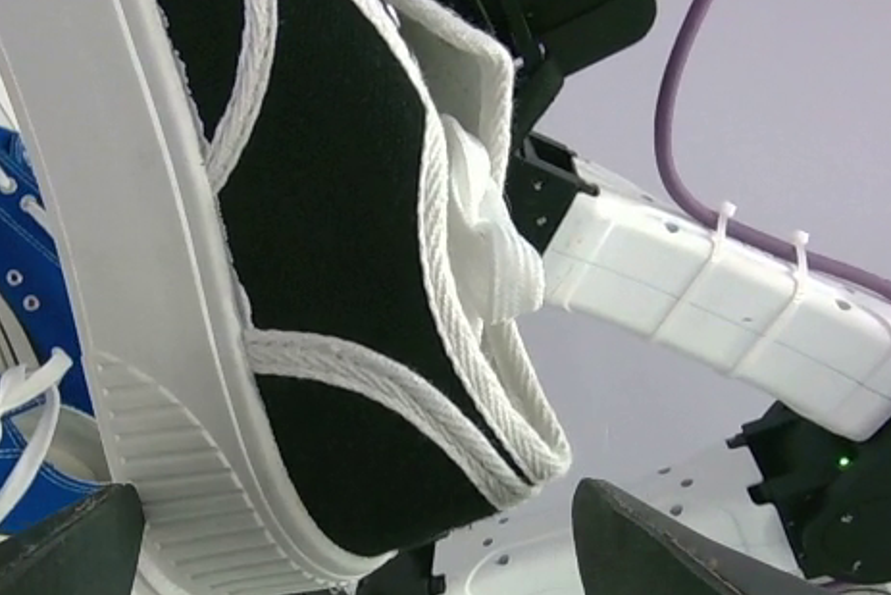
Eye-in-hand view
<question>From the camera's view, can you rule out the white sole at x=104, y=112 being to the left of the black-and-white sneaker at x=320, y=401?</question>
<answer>no</answer>
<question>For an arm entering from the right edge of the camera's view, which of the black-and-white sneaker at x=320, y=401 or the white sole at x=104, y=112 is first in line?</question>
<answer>the black-and-white sneaker</answer>
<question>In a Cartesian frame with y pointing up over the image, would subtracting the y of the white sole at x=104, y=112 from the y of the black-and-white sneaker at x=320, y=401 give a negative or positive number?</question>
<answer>negative</answer>
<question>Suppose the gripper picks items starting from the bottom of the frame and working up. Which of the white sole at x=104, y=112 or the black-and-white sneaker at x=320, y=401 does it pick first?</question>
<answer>the black-and-white sneaker</answer>
